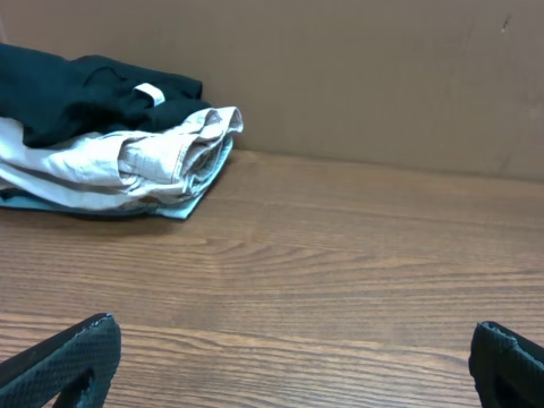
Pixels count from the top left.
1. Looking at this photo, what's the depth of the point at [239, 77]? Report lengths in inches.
21.9
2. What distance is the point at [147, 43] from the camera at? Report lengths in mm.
545
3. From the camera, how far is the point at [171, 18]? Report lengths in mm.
521
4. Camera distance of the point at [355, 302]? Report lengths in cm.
33.7
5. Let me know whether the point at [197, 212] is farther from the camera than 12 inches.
Yes.
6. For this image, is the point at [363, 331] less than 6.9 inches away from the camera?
No.
